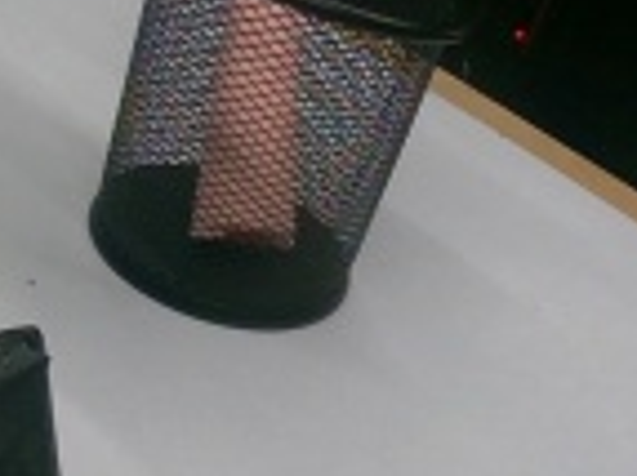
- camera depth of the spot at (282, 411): 10.1 in
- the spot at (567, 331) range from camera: 13.6 in
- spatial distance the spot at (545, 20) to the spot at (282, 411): 69.4 in
